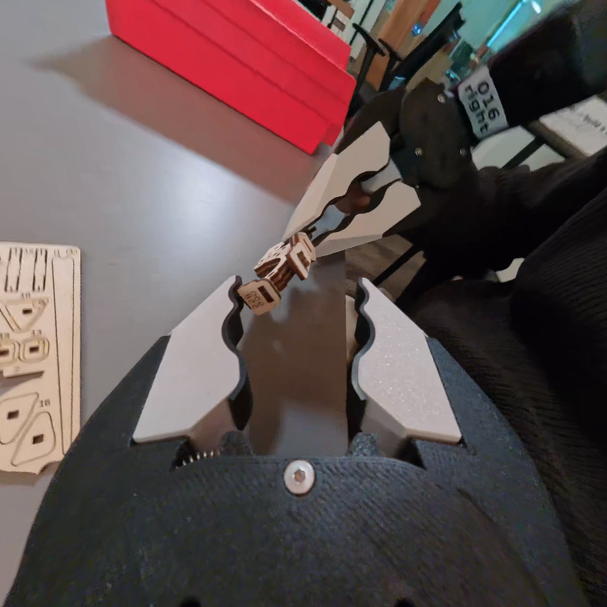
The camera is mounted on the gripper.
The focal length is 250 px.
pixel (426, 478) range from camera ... 50 mm
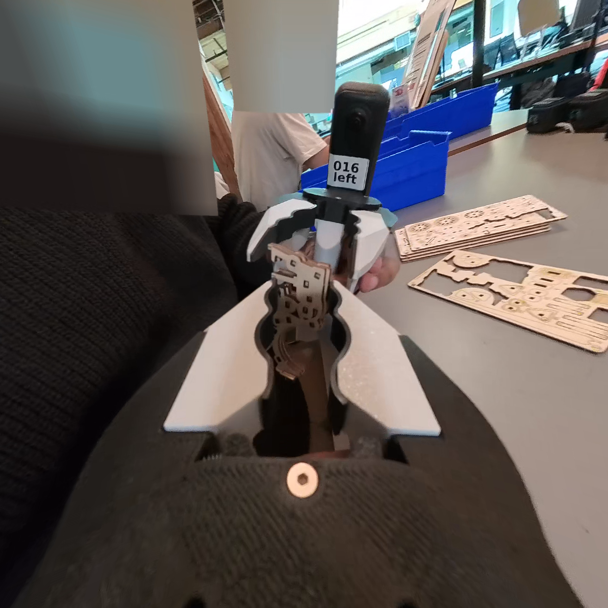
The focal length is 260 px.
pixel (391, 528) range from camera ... 44 mm
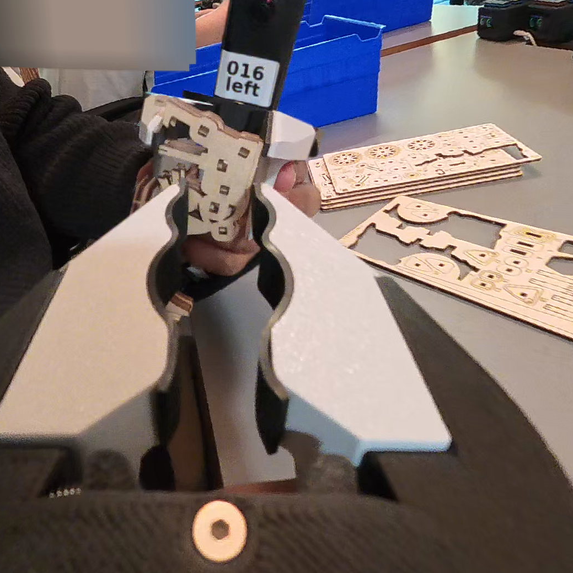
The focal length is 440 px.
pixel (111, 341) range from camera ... 76 mm
